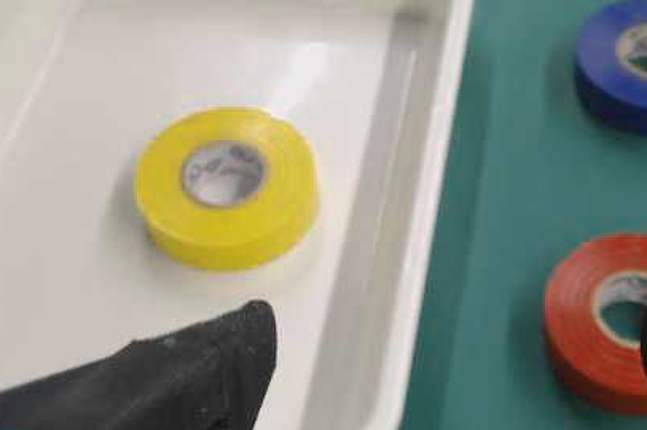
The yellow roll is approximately 7.4 centimeters in width.
